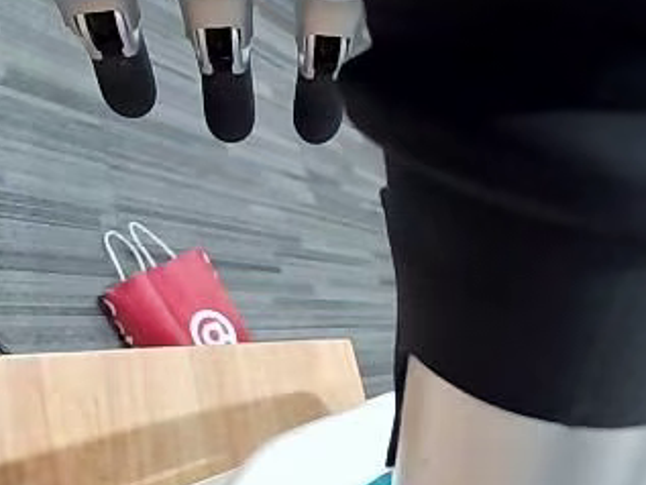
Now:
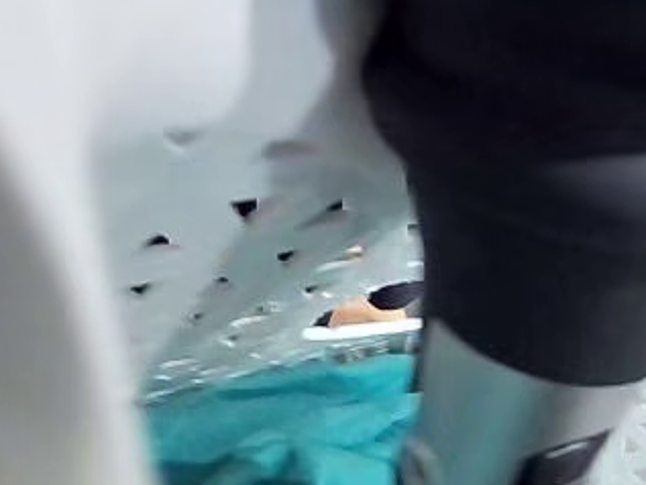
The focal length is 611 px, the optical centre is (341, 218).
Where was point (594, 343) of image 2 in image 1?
on the gripper
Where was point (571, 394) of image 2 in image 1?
on the gripper
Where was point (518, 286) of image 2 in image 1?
on the gripper
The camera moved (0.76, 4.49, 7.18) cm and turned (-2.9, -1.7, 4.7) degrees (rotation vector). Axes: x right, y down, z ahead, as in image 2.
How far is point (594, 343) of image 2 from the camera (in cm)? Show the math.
Same point in image 1: it moves with the camera, so can't triangulate
Estimated depth ≈ 7.4 cm
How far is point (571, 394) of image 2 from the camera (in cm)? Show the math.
Same point in image 1: it moves with the camera, so can't triangulate
Estimated depth ≈ 8.0 cm
